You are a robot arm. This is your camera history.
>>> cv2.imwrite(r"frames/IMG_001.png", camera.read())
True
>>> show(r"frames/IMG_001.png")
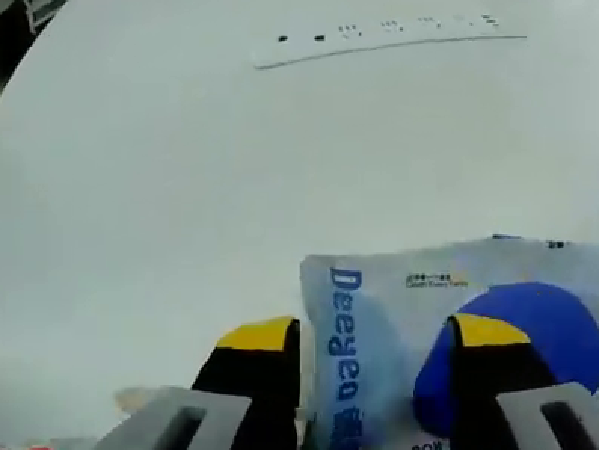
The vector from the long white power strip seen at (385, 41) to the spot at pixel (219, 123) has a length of 6.3 in.
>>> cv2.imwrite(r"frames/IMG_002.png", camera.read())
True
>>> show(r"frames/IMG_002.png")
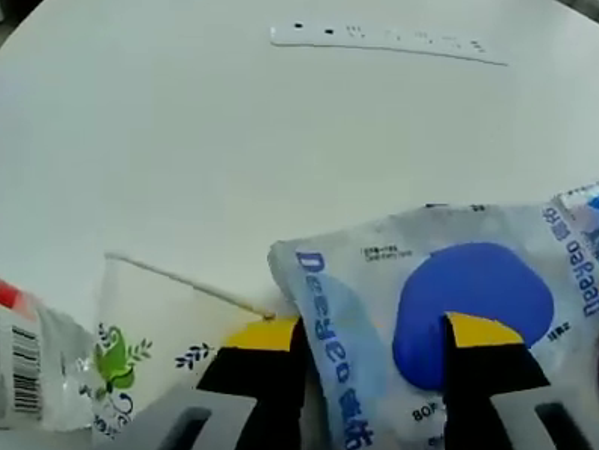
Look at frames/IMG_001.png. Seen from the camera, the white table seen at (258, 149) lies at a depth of 7.8 in.
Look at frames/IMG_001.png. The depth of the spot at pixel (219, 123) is 8.4 in.
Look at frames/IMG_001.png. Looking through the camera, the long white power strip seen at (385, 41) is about 9.3 in away.
